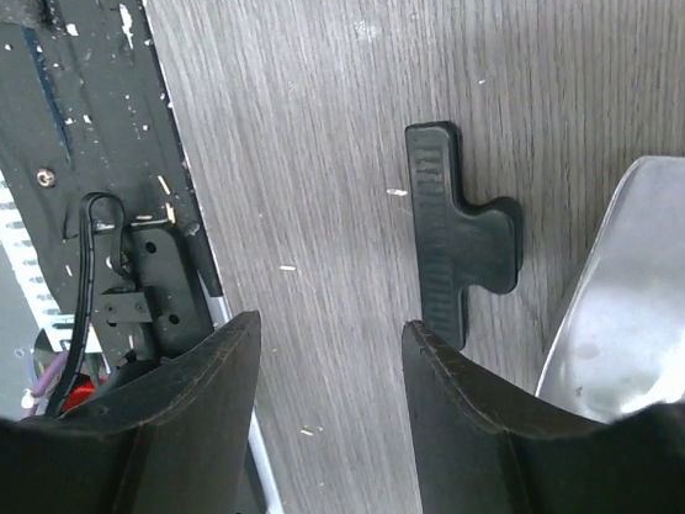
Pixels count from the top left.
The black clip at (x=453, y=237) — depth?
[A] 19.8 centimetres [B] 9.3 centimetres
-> [A]
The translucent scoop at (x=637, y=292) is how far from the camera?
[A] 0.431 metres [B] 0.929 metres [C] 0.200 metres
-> [C]
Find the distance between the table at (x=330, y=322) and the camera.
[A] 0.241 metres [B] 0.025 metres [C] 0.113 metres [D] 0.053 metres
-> [A]
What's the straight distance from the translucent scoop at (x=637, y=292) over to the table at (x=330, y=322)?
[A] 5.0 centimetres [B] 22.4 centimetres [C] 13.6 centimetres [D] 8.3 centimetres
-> [C]
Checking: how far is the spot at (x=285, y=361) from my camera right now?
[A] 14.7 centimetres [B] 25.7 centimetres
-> [B]
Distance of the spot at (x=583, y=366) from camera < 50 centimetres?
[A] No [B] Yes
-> [B]
